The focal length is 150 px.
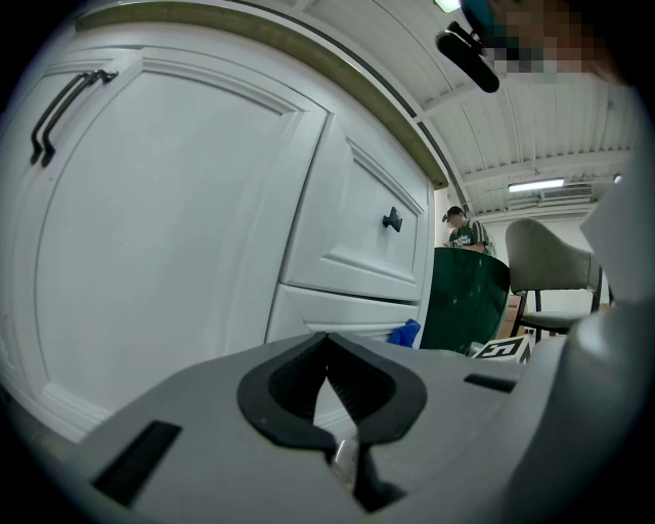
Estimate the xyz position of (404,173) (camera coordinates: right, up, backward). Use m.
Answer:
(0.152, 0.170, -0.256)

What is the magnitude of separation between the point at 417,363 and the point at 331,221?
0.140 meters

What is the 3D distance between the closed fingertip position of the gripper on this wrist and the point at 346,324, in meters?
0.068

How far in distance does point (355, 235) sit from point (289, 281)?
10.1cm

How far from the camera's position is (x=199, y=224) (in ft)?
0.320

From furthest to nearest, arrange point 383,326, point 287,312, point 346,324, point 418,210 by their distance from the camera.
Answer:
point 418,210 → point 383,326 → point 346,324 → point 287,312

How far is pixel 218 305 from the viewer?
10.3 cm

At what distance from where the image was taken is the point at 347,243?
0.179m

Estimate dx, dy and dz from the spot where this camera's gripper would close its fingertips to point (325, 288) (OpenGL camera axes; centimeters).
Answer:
(-0.8, 2.6, -4.5)

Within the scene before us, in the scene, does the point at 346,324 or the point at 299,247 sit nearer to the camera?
the point at 299,247

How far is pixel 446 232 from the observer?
2391mm

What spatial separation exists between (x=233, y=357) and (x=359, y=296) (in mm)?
153

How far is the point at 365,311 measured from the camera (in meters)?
0.190

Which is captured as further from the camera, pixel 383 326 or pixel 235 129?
pixel 383 326

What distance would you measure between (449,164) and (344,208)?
10.959ft

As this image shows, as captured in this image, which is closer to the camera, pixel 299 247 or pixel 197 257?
pixel 197 257

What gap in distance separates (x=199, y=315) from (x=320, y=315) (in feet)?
0.356

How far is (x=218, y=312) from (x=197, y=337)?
2.8cm

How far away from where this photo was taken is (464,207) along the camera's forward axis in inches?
114.72

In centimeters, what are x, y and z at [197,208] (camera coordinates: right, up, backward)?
(-10.0, 4.1, -9.6)

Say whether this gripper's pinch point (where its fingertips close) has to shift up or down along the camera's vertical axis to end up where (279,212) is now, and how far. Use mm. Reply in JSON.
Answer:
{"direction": "up", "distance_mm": 96}

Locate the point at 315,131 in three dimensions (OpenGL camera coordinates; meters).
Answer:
(-0.011, 0.149, -0.146)

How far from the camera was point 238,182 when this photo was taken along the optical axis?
11.3 centimetres

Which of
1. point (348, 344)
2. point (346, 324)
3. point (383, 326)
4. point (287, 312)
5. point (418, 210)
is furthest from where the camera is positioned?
point (418, 210)

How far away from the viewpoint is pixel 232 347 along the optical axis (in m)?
0.106

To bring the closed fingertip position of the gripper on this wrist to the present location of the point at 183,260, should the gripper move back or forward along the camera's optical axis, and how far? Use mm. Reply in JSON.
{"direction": "back", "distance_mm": 18}

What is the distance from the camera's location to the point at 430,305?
2.577ft
